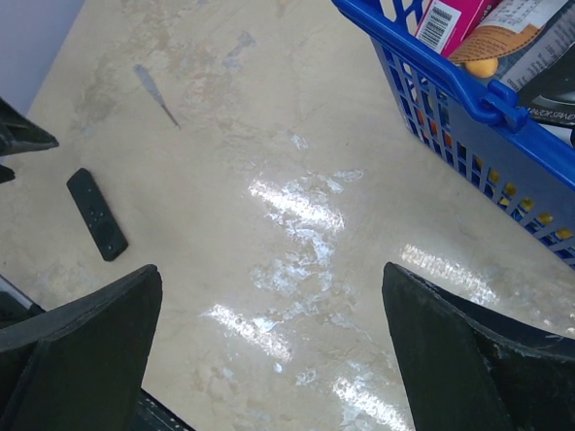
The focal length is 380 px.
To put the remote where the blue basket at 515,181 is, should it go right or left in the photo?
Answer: Right
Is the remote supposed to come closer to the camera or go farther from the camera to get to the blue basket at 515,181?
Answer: Closer
